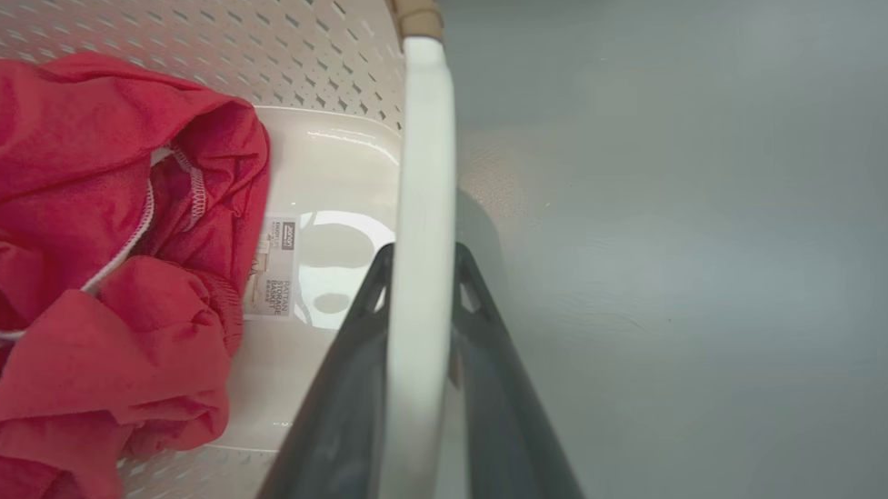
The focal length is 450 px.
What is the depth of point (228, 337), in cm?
19.4
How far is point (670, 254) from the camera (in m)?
0.227
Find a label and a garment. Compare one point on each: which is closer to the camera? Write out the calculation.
Label: at (269, 299), depth ≈ 22.0 cm
Garment: at (59, 252), depth ≈ 17.3 cm
Comparison: 17.3 < 22.0
Closer to the camera: garment
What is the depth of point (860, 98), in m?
0.216
